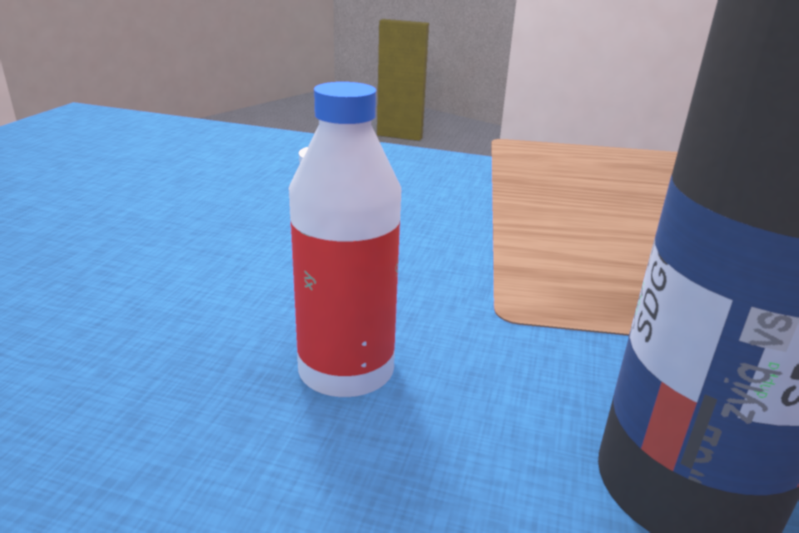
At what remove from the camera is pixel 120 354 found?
387 millimetres

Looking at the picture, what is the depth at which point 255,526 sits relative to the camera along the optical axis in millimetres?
282

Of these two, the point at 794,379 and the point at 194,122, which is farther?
the point at 194,122

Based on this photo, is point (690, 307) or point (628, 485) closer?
point (690, 307)

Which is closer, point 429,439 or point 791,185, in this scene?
point 791,185

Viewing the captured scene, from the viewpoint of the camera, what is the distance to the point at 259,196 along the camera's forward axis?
2.003ft

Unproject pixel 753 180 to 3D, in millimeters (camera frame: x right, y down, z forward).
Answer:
(118, -29, 208)

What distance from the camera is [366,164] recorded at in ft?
1.00

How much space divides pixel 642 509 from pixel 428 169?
47.2 cm

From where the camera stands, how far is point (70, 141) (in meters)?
0.73

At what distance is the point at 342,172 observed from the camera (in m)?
0.30

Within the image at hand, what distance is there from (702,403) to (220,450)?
0.747 feet

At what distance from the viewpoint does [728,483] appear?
0.26 m

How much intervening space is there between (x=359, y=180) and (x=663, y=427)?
0.578 ft

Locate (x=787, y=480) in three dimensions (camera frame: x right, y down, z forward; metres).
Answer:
(0.159, 0.088, 0.256)

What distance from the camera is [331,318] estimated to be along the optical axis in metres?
0.34

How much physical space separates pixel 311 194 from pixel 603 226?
35.5 centimetres
